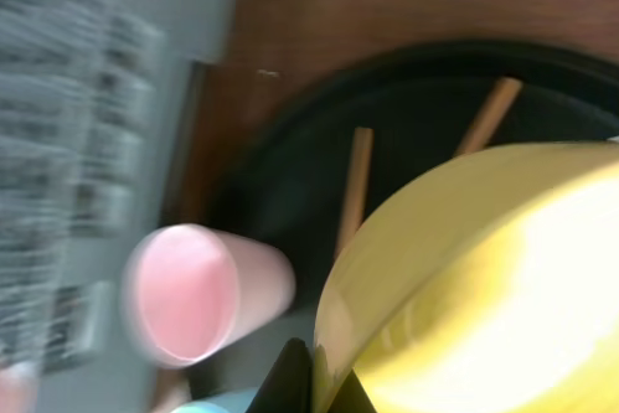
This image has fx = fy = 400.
1. Ignore everything else; how wide is the pink cup, in mm? A rough figure will do. Digits only.
96
2. Estimate the distance from the camera to the pink cup. I need it in mm. A rough figure will do. Digits only.
247
